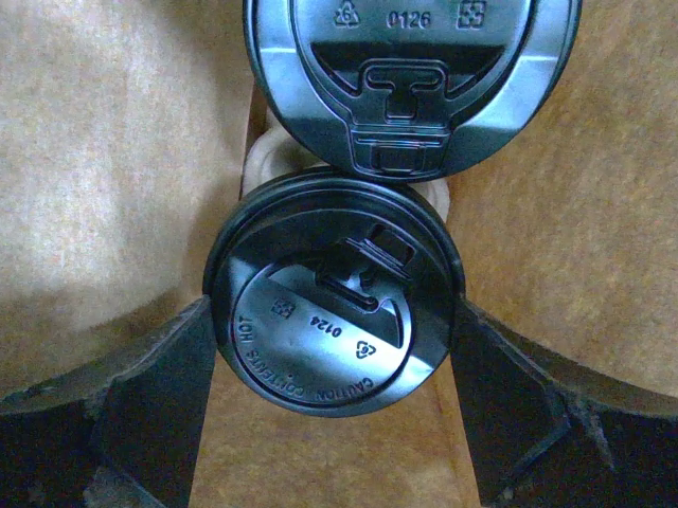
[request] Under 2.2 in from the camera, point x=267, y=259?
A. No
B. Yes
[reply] A.
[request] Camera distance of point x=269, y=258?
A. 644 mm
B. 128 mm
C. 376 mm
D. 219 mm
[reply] B.
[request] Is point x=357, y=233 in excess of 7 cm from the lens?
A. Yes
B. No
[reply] A.
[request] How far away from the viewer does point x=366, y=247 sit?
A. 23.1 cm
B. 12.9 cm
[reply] B.
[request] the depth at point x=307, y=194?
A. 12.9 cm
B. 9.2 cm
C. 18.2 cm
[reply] A.
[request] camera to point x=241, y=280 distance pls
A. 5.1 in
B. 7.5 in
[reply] A.
